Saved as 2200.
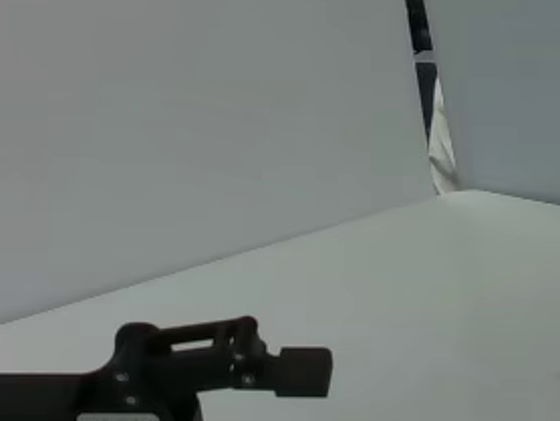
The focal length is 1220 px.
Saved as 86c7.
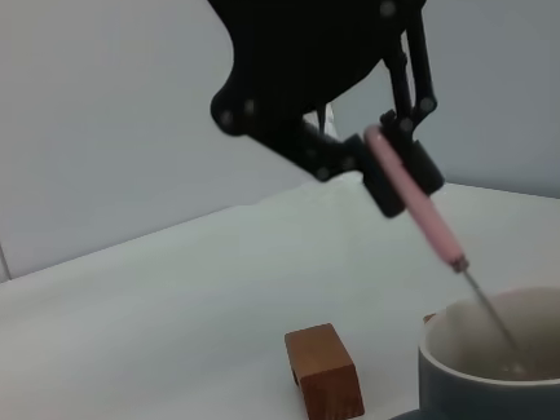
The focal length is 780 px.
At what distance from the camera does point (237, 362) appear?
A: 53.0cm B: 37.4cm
A: 53.0cm
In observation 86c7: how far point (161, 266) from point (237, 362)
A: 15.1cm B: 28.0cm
B: 28.0cm
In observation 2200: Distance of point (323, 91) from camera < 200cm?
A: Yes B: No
A: Yes
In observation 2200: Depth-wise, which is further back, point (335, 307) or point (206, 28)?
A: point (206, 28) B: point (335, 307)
A: point (206, 28)
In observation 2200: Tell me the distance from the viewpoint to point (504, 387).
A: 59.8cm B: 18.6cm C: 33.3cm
A: 59.8cm
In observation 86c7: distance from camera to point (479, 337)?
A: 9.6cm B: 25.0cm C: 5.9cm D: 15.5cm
B: 25.0cm
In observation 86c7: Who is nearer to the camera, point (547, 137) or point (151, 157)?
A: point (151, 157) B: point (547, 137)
B: point (547, 137)
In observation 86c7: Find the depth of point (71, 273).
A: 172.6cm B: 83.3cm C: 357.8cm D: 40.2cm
B: 83.3cm
